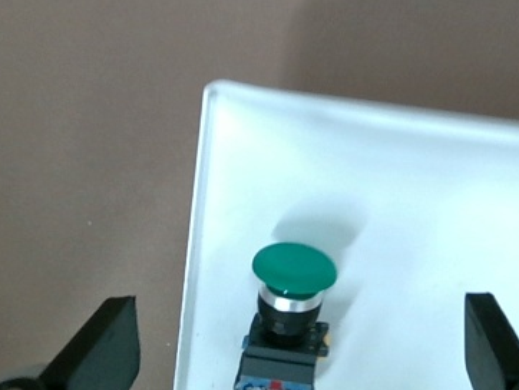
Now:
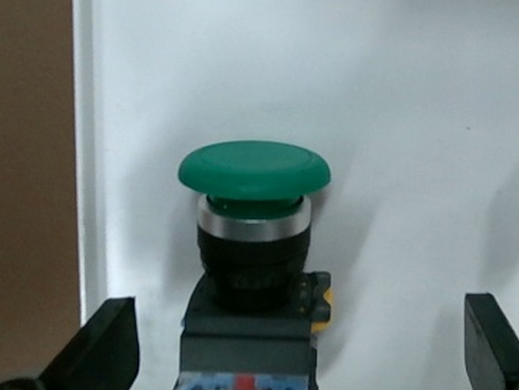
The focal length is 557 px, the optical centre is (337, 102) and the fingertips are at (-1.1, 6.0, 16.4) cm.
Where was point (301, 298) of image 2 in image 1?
[311, 340]
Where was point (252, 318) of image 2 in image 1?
[284, 350]
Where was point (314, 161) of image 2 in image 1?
[329, 269]
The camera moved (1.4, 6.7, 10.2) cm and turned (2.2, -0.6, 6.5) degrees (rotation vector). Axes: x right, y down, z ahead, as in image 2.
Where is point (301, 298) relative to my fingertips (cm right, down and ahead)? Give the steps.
Match in image 1: (311, 340)
Lens distortion: small
With the camera's turn undone = (311, 340) rotated by (-2.2, 0.6, -6.5) degrees = (345, 367)
Shift in y = 367 - 298 = 69 px
Pixels from centre = 367 - 102 = 265 px
Depth = (focal length × move down - pixels from centre × move ahead) / shift = (557 × 6.7 - 265 × 10.2) / 69 = (3731.9 - 2703) / 69 = 1028.9 / 69 = 14.9 cm
Right of the camera = (x - centre x) × depth / focal length = (301 - 337) × 14.9 / 557 = -1.0 cm
Down from the camera = (y - centre y) × depth / focal length = (298 - 102) × 14.9 / 557 = 5.2 cm
Offset = (right, down, depth) - fingertips = (-1.0, 5.2, 14.9) - (-1.1, 6.0, 16.4) = (0.1, -0.8, -1.5) cm
Between the fingers? yes
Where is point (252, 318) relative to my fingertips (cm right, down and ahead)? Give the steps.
Match in image 1: (284, 350)
Lens distortion: small
With the camera's turn undone = (284, 350) rotated by (-2.2, 0.6, -6.5) degrees = (319, 380)
Shift in x = 319 - 252 = 67 px
Pixels from centre = 319 - 337 = -18 px
Depth = (focal length × move right - pixels from centre × move ahead) / shift = (557 × 1.4 - (-18) × 10.2) / 67 = (779.8 - (-183.6)) / 67 = 963.4 / 67 = 14.4 cm
Right of the camera = (x - centre x) × depth / focal length = (252 - 337) × 14.4 / 557 = -2.2 cm
Down from the camera = (y - centre y) × depth / focal length = (318 - 102) × 14.4 / 557 = 5.6 cm
Offset = (right, down, depth) - fingertips = (-2.2, 5.6, 14.4) - (-1.1, 6.0, 16.4) = (-1.1, -0.4, -2.0) cm
Between the fingers? yes
